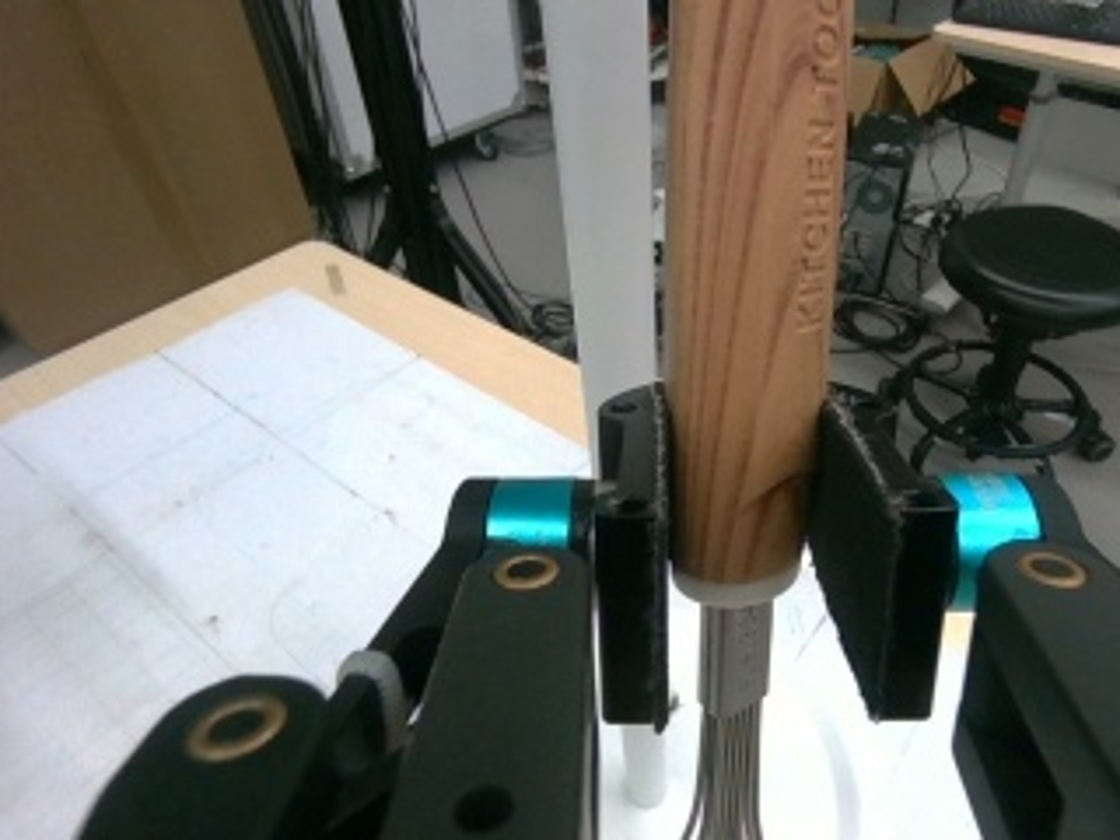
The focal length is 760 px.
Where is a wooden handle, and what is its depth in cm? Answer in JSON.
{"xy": [757, 85], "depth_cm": 8.4}
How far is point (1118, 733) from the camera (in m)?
0.050
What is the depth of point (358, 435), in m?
0.575
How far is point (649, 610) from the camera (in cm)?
7.8
